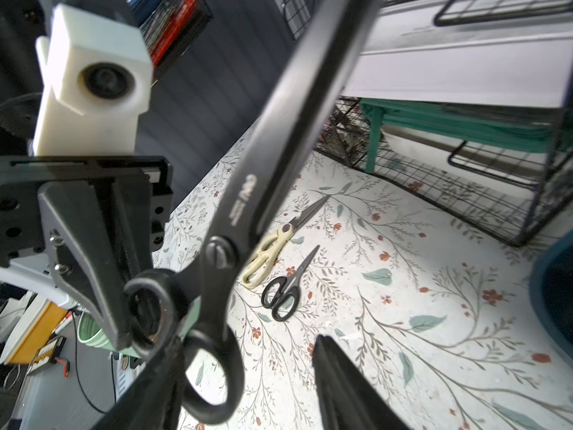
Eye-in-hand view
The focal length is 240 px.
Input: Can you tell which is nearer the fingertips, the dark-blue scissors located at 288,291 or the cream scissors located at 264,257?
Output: the dark-blue scissors
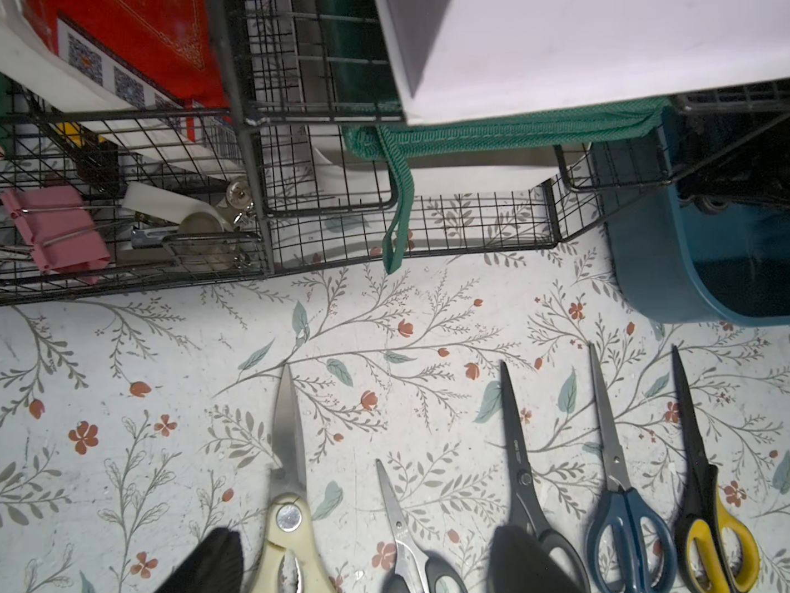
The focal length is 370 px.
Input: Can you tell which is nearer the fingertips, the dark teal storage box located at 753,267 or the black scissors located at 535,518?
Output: the black scissors
